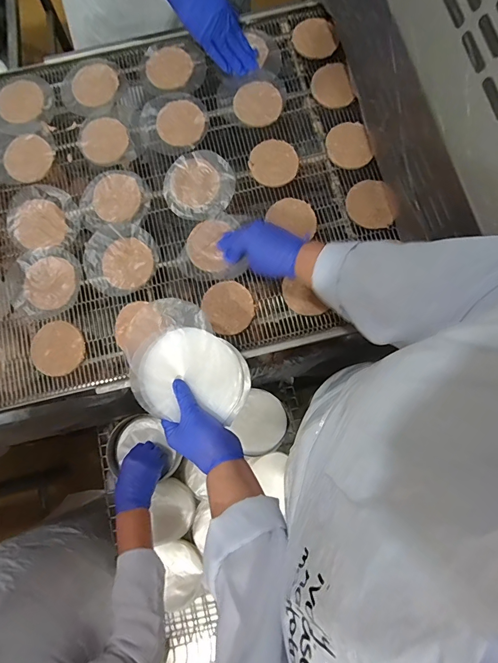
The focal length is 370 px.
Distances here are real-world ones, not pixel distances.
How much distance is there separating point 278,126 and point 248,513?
630mm

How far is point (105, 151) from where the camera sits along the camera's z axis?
65.7 cm

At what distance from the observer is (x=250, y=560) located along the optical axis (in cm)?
36.7

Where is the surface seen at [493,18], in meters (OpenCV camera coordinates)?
(0.246, -0.315, 0.376)

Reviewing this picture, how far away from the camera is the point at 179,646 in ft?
2.573

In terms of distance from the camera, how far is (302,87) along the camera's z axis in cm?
67.7

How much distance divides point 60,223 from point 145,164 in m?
0.176

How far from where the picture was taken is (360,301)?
1.432 ft

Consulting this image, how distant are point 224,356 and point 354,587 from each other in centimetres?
34.4

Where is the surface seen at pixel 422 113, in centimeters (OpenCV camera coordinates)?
(20.9, -26.3, 45.2)

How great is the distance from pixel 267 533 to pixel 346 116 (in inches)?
26.23

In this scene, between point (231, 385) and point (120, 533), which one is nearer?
point (231, 385)

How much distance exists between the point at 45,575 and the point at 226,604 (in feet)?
1.470

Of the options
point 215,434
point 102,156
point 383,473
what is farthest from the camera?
point 102,156

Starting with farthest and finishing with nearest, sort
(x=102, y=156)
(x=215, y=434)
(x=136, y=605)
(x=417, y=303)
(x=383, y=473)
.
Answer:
(x=102, y=156) → (x=136, y=605) → (x=215, y=434) → (x=417, y=303) → (x=383, y=473)

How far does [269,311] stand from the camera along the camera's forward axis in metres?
0.596

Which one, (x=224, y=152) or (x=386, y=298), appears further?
(x=224, y=152)

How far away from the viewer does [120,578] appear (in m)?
0.612

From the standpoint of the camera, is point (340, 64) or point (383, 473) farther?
point (340, 64)

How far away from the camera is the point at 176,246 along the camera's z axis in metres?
0.625

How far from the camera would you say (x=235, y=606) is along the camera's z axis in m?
0.340

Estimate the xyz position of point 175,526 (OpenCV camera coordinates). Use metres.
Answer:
(-0.157, 0.417, 0.800)

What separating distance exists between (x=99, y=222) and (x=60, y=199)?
0.275 ft
